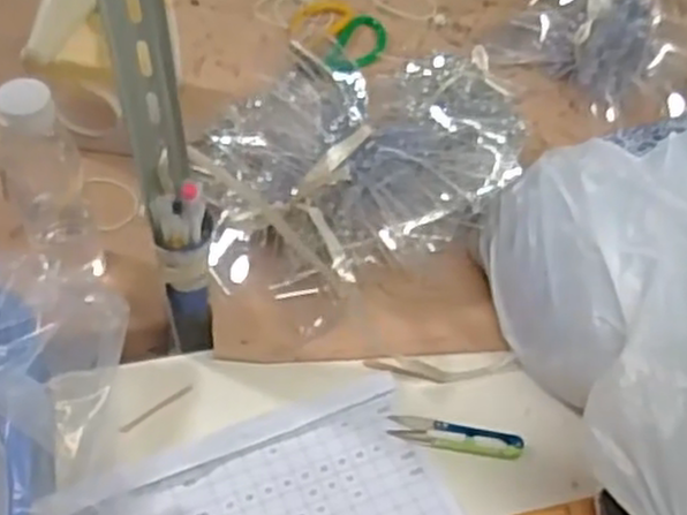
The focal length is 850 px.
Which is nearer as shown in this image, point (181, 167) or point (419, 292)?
point (181, 167)

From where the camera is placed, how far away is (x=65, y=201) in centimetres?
65.5

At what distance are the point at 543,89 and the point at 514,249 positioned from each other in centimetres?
29.3

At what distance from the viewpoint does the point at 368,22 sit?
960 mm

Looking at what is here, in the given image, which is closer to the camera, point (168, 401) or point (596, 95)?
point (168, 401)

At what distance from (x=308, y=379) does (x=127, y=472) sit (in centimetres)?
15.9

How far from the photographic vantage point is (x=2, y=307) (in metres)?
0.598

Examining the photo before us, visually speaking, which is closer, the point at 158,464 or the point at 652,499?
the point at 652,499

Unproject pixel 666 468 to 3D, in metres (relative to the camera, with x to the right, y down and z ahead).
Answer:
(0.196, 0.128, 0.520)

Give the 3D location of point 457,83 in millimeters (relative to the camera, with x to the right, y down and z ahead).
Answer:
(97, -149, 748)

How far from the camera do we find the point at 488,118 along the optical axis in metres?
0.757

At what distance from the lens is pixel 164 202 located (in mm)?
561

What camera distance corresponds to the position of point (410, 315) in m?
0.716

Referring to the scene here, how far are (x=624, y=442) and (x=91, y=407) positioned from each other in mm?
365

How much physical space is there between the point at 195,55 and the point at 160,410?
42.6 centimetres

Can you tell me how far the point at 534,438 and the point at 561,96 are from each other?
0.408 m

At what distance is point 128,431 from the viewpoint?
64.0 centimetres

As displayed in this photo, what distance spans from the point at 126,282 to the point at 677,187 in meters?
0.468

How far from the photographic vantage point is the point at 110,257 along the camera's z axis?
762 mm

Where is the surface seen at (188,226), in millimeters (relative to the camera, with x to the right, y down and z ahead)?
(-102, -20, 560)

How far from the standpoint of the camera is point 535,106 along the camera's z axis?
907 millimetres

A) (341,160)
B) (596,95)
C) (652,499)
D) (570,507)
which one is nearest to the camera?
(652,499)

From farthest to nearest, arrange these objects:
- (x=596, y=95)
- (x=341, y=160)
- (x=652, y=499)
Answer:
(x=596, y=95) > (x=341, y=160) > (x=652, y=499)
